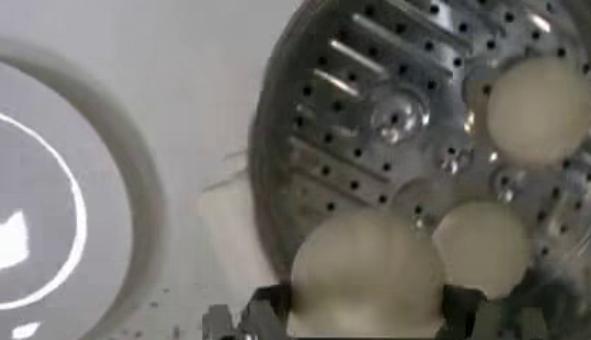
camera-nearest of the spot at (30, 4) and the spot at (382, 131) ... the spot at (382, 131)
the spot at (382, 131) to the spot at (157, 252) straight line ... 12 inches
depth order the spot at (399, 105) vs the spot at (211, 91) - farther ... the spot at (211, 91)
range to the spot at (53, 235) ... 20 inches
